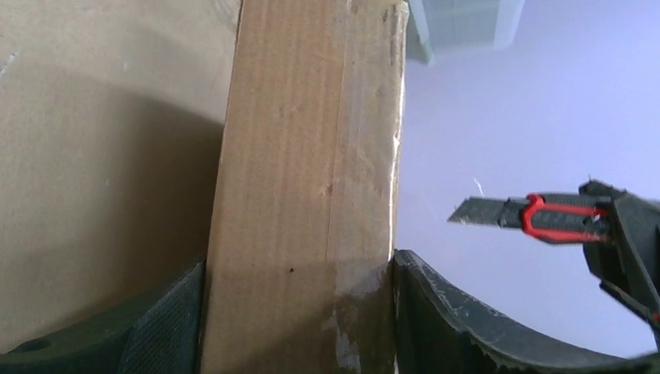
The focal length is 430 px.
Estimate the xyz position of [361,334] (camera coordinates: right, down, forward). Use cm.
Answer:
(1.0, 4.5, 13.0)

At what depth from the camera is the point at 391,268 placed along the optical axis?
0.136 meters

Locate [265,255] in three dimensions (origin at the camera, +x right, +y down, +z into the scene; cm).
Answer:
(-2.0, 2.1, 13.2)

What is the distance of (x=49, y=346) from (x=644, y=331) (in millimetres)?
835

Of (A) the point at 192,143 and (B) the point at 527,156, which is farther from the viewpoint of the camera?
(B) the point at 527,156

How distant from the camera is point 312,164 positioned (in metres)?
0.139

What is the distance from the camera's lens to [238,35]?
0.144m

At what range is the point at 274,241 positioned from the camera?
13.3 cm

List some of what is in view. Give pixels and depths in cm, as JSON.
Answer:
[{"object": "red-and-black utility knife", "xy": [539, 216], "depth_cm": 26.1}]

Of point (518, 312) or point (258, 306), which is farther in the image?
point (518, 312)

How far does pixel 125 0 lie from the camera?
20.4 centimetres

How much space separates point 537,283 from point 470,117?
1.000ft

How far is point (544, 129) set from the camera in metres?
0.714

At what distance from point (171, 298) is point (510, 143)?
72.6 cm

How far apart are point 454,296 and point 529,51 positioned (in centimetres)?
73.7

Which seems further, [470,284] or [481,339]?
[470,284]

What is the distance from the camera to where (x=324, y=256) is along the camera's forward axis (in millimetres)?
134

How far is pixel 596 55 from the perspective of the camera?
2.261 feet
